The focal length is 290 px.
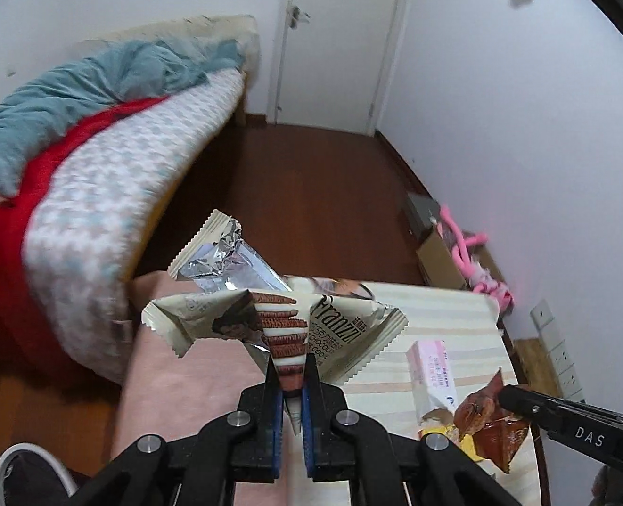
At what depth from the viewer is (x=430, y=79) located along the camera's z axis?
1483 mm

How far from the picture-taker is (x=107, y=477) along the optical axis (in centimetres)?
4.0

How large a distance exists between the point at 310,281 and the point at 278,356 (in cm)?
32.2

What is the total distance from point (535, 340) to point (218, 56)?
2.303m

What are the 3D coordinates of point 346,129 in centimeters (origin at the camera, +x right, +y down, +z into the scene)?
(31.7, -108.4, 235.8)

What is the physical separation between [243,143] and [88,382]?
66.30 inches

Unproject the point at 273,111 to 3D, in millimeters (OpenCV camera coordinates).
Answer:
(-292, -1182, 2191)

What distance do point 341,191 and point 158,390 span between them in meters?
1.419

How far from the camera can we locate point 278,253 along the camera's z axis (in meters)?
1.107

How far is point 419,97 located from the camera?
1642mm

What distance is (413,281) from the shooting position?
1.134m

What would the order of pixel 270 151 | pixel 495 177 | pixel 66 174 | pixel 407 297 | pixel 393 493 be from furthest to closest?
pixel 270 151 > pixel 495 177 > pixel 66 174 > pixel 407 297 > pixel 393 493

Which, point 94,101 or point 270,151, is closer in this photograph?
point 94,101

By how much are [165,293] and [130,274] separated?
0.356 feet

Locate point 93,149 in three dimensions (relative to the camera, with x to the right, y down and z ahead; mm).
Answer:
(-601, -318, 609)

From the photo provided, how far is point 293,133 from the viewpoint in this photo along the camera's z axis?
2.125 m

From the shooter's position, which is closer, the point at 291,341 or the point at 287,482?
the point at 291,341

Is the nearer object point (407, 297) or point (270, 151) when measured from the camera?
point (407, 297)

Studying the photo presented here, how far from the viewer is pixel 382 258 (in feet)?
3.935

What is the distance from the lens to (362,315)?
0.414 feet

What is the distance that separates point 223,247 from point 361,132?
2524 mm

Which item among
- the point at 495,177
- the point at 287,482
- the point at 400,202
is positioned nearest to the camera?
the point at 287,482

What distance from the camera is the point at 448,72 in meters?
1.293
